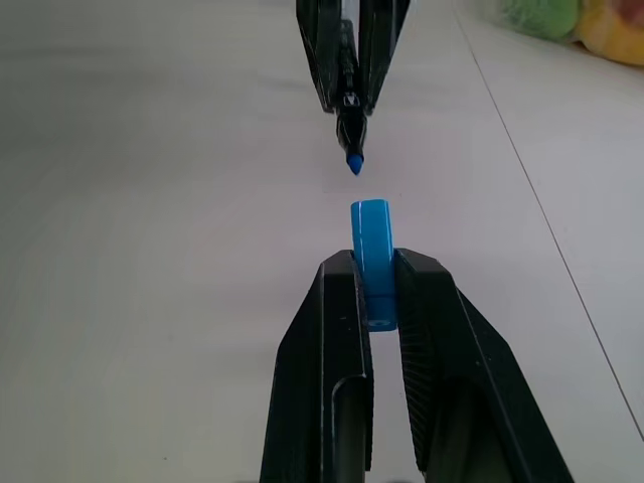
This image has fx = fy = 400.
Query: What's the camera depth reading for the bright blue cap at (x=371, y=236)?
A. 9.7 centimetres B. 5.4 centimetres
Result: A
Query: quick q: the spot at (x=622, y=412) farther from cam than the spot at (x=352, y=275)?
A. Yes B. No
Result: A
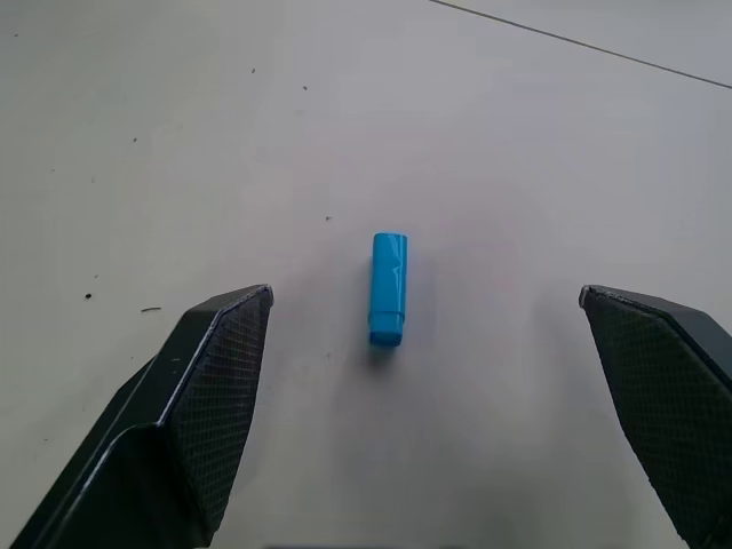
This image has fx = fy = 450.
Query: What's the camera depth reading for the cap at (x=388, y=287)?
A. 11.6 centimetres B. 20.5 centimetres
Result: A
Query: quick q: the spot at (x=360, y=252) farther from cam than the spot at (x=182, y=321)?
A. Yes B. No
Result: A
